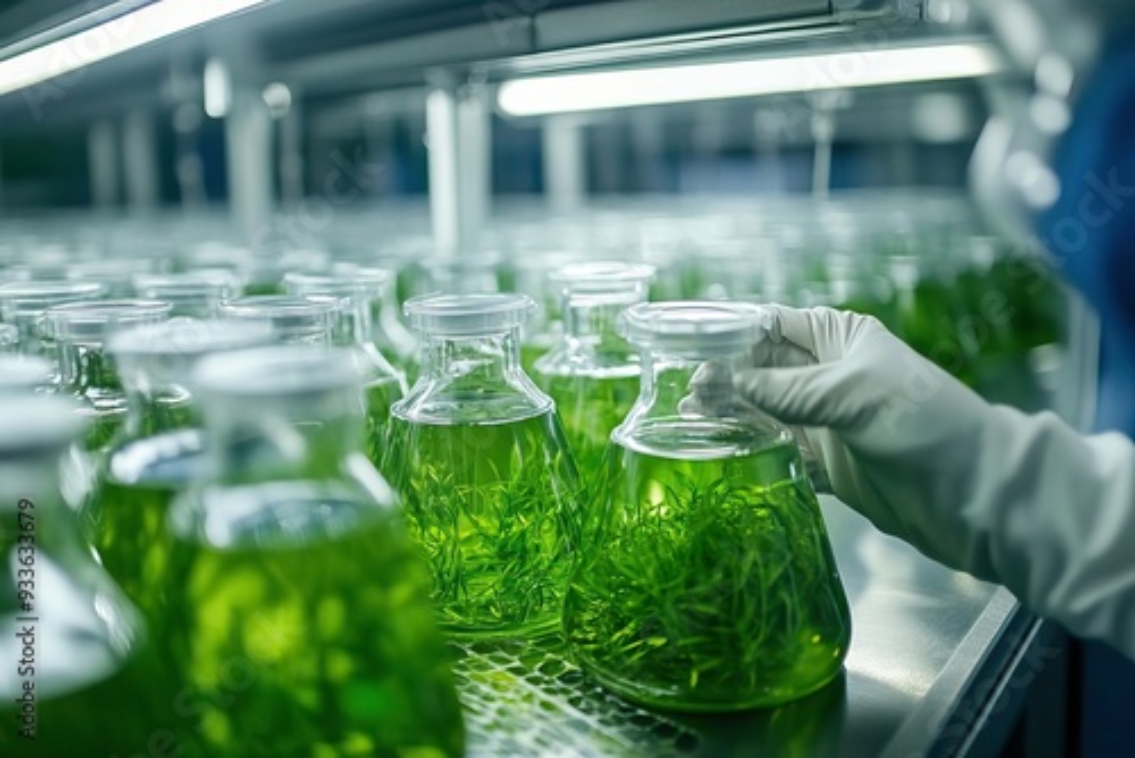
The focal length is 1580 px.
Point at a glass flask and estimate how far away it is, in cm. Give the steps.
Position in the image: (704, 534)
Edge pixels: (686, 302), (718, 706)
Apparent size = √((718 - 686)² + (706 - 302)²) = 405 px
Physical size ≈ 19.1 cm
Depth = focal length × physical size / apparent size = 1580 × 19.1 / 405 = 74.5 cm
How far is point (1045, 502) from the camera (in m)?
0.869
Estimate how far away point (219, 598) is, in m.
0.614
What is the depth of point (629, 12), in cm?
92.5
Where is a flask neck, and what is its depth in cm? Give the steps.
Position in the image: (284, 436)
Edge pixels: (207, 443), (364, 427)
Apparent size = √((364 - 207)² + (443 - 427)²) = 158 px
Physical size ≈ 6.1 cm
Depth = focal length × physical size / apparent size = 1580 × 6.1 / 158 = 61.0 cm
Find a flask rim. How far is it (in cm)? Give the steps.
Position in the image: (275, 371)
Edge pixels: (194, 375), (355, 368)
Apparent size = √((355 - 194)² + (375 - 368)²) = 161 px
Physical size ≈ 6.1 cm
Depth = focal length × physical size / apparent size = 1580 × 6.1 / 161 = 59.9 cm
